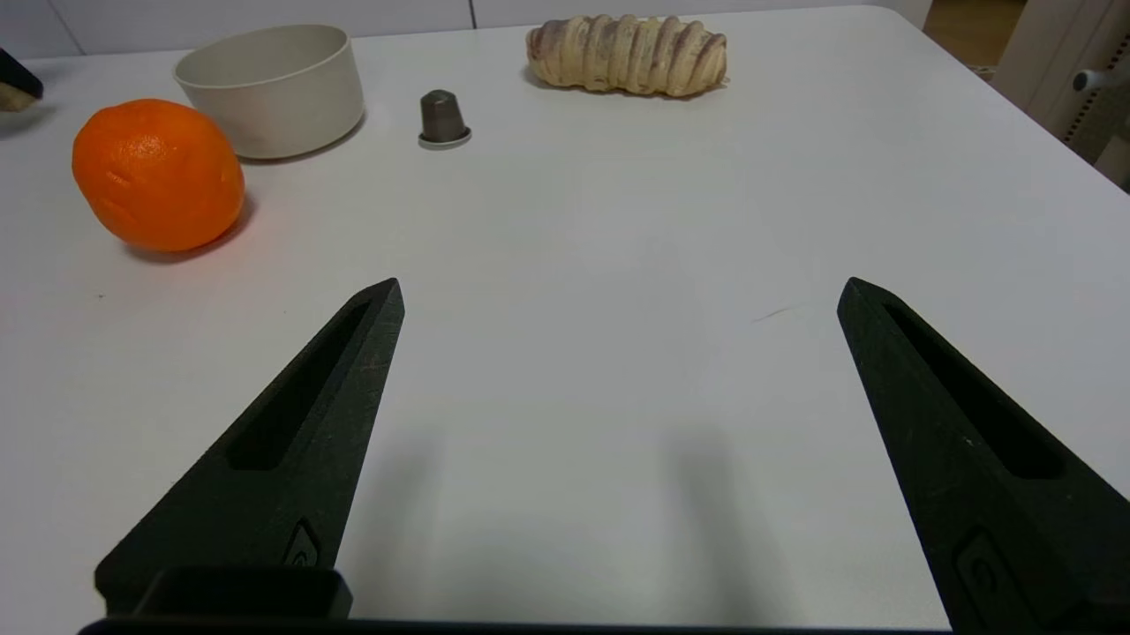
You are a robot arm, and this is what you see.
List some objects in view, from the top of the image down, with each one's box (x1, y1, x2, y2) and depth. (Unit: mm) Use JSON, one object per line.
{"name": "beige ridged root vegetable", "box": [526, 15, 727, 97], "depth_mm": 402}
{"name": "white bowl", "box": [174, 25, 364, 159], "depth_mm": 346}
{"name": "orange fruit", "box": [72, 99, 245, 251], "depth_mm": 278}

